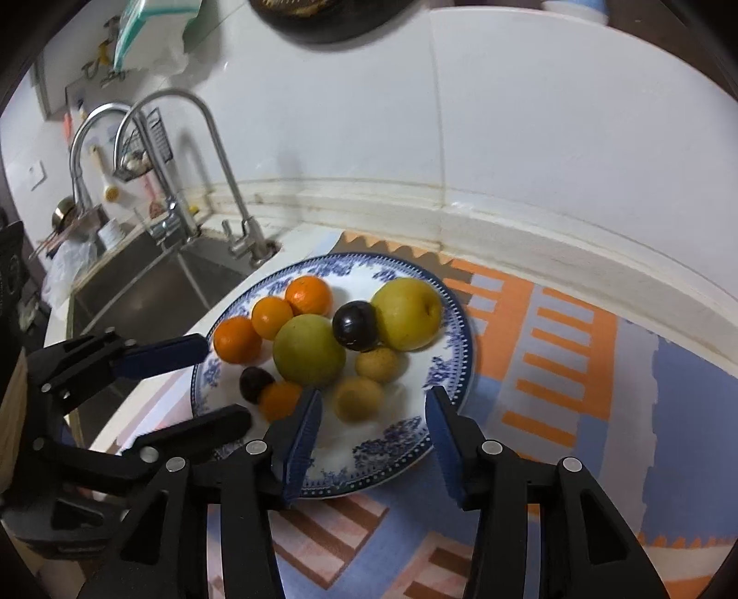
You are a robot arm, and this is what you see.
How far off is the dark plum at 355,325 from the curved chrome tap at 217,143? Give it in cm.
Answer:
26.5
ok so the spot at pixel 288,123 and the round blue-patterned china plate at 455,364, which one is further away from the camera in this shot
Answer:
spot at pixel 288,123
Give me the range from the camera to the curved chrome tap at 217,143. Give it in cm.
Answer:
23.6
hey which is further back, the striped orange-and-blue counter mat at 568,369 or the steel sink at 139,295
Answer:
steel sink
